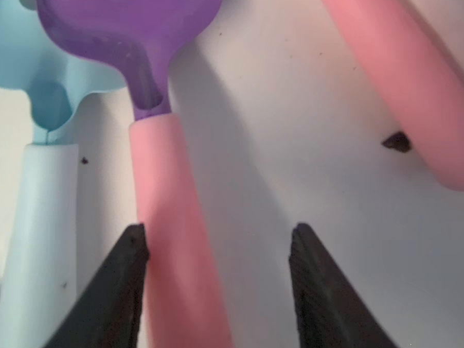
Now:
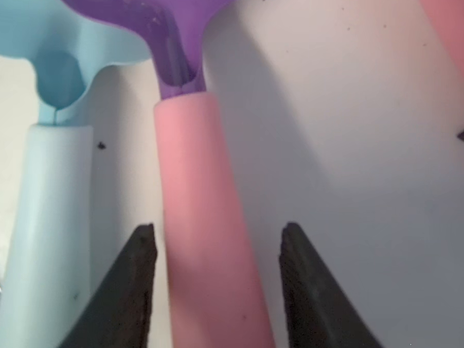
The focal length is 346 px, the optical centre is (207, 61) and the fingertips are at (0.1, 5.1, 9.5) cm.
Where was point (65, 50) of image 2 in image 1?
[55, 80]
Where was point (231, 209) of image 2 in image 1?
[192, 210]
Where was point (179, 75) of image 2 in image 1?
[150, 100]
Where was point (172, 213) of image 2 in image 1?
[145, 216]
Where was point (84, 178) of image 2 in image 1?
[71, 188]
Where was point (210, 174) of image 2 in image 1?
[174, 182]
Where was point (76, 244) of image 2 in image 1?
[65, 244]
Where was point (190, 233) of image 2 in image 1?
[161, 232]
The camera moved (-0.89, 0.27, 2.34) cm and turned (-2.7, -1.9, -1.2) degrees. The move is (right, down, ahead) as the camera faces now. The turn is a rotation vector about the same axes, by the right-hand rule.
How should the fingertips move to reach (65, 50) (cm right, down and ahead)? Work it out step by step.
In image 1: (55, 80)
Lens distortion: small, but non-square pixels can throw off triangulation
Depth by eye ~ 10.6 cm
Right of the camera = (x - centre x) * depth / focal length = (65 - 207) * 10.6 / 346 = -4.4 cm
Down from the camera = (y - centre y) * depth / focal length = (50 - 61) * 10.6 / 346 = -0.3 cm
Offset = (right, down, depth) - fingertips = (-4.4, -0.3, 10.6) - (0.1, 5.1, 9.5) = (-4.5, -5.4, 1.1) cm
Between the fingers? no
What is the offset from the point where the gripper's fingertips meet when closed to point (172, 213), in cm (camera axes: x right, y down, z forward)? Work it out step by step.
In image 1: (145, 216)
Lens distortion: small, but non-square pixels can throw off triangulation
Depth by eye ~ 8.7 cm
Right of the camera ~ -0.9 cm
Down from the camera ~ 3.6 cm
Offset = (right, down, depth) - fingertips = (-0.9, 3.6, 8.7) - (0.1, 5.1, 9.5) = (-1.0, -1.5, -0.8) cm
Between the fingers? maybe
